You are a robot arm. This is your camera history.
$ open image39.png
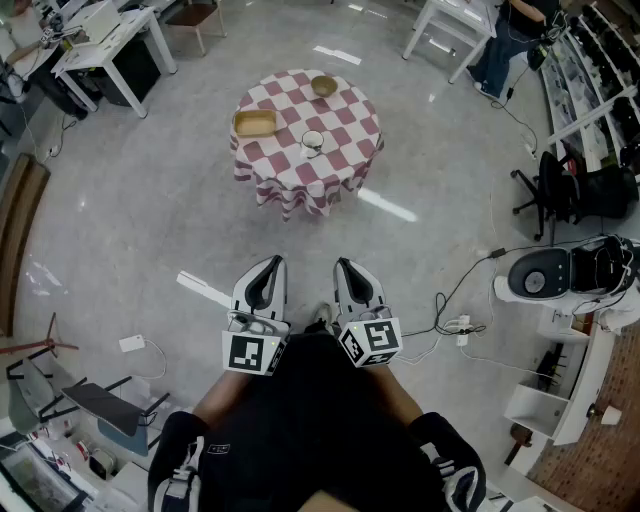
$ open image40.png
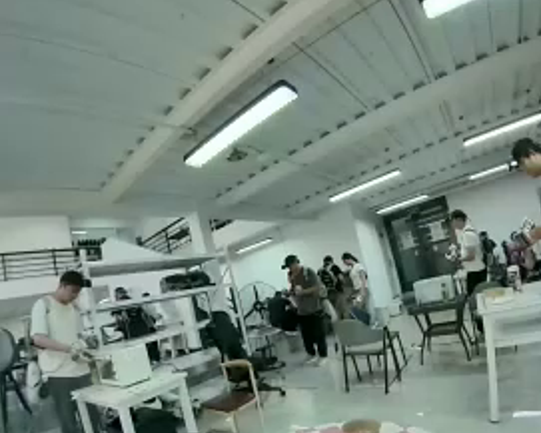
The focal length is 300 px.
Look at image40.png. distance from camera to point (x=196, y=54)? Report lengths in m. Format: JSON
{"value_m": 2.02}
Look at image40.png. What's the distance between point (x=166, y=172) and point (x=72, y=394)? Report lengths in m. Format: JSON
{"value_m": 2.62}
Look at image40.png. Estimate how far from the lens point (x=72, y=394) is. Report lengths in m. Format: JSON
{"value_m": 1.70}
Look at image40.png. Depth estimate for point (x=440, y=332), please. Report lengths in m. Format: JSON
{"value_m": 3.16}
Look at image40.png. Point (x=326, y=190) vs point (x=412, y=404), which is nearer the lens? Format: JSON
{"value": "point (x=412, y=404)"}
